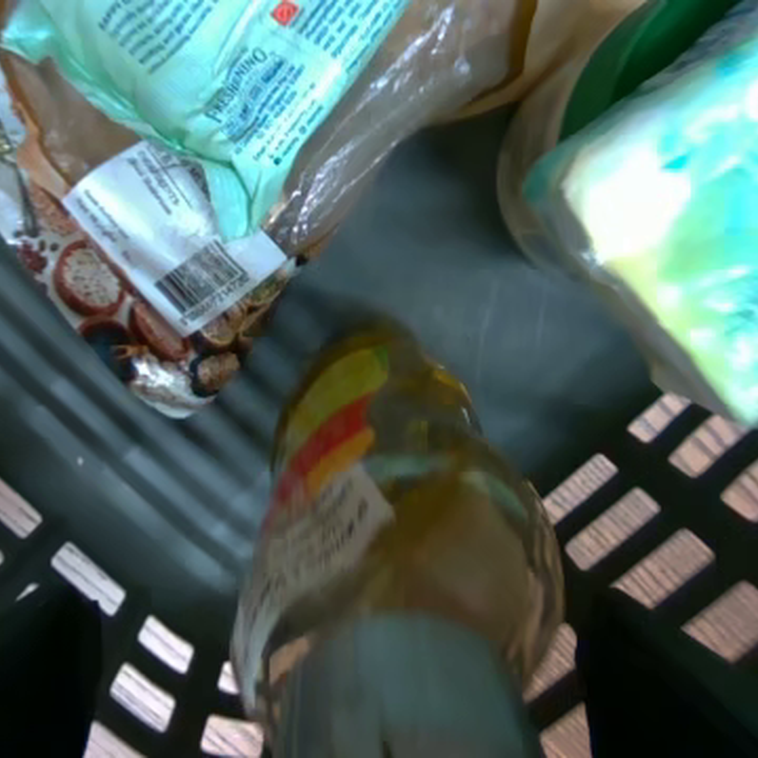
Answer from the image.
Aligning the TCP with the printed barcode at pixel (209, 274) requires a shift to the left.
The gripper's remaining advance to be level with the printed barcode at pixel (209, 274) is 106 mm.
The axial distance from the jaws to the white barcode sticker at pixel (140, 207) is 108 mm.
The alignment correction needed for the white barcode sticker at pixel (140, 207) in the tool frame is 47 mm to the left and 35 mm up.
